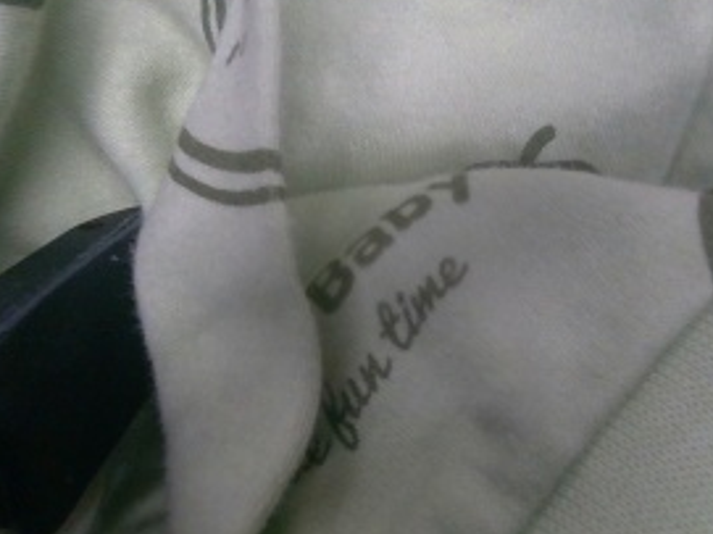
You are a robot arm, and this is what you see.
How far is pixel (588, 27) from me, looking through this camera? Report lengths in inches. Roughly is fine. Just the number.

3

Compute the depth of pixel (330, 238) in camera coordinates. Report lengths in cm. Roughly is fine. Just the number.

7

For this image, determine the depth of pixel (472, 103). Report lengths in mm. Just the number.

74

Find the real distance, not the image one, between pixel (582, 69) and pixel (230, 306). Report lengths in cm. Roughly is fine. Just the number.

5

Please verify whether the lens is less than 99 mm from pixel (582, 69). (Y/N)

Y

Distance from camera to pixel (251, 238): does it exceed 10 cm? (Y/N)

N

